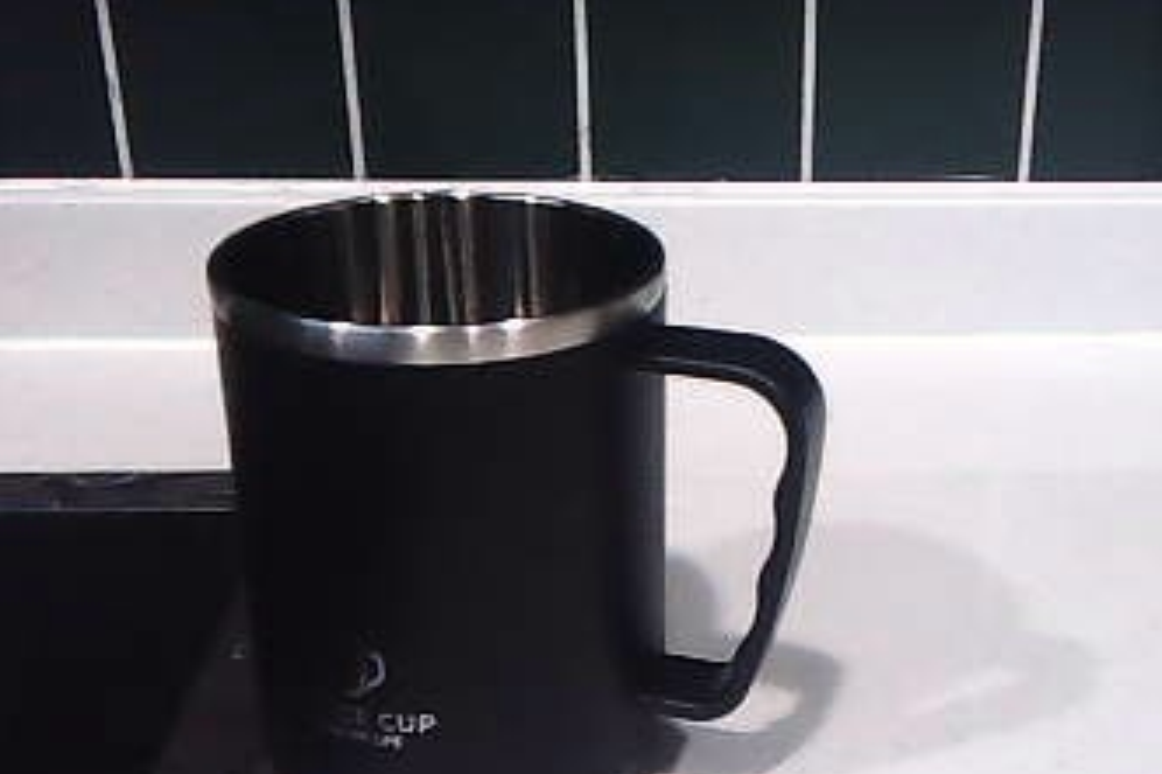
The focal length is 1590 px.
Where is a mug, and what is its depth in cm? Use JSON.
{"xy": [446, 362], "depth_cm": 26.4}
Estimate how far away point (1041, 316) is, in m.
0.571
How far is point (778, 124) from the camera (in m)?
0.543
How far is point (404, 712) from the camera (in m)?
0.292
